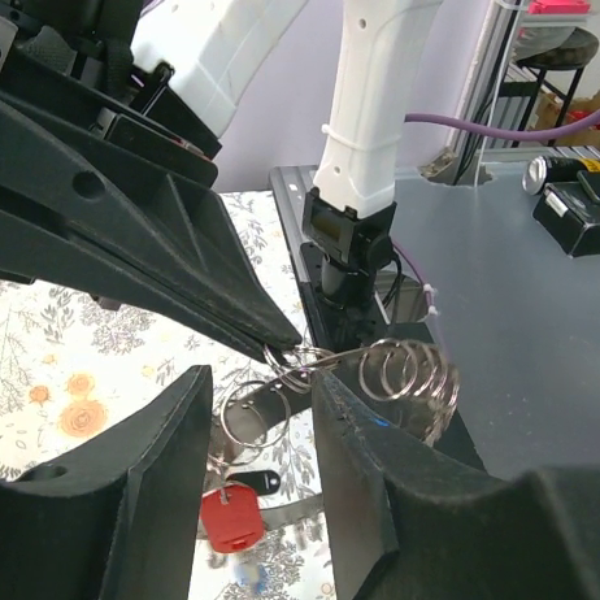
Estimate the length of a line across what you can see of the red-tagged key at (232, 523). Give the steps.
True span ≈ 4.8 cm
Edge pixels: (224, 488), (239, 551)
Span in pixels = √((239 - 224)² + (551 - 488)²) = 65 px
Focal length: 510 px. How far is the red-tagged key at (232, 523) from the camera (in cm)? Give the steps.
Distance = focal length · true span / span in pixels = 510 · 4.8 / 65 = 37.7 cm
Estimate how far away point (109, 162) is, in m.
0.172
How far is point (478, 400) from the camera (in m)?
0.509
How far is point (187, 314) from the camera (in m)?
0.161
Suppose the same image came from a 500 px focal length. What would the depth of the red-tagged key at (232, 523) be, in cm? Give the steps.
Distance = focal length · true span / span in pixels = 500 · 4.8 / 65 = 36.9 cm
